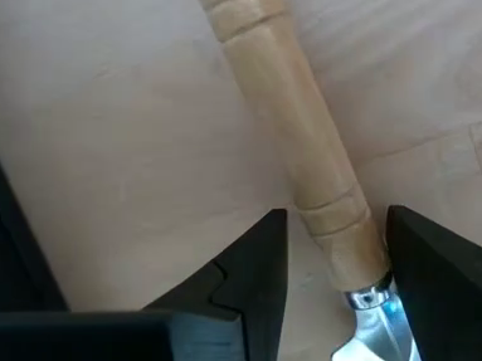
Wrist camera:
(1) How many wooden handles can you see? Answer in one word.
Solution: One
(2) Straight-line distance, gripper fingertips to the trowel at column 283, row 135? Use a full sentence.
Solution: The separation between the fingertips and the trowel at column 283, row 135 measures 1.1 in.
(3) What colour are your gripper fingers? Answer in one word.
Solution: Black
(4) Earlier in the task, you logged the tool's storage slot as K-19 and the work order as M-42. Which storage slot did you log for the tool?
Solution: Slot K-19
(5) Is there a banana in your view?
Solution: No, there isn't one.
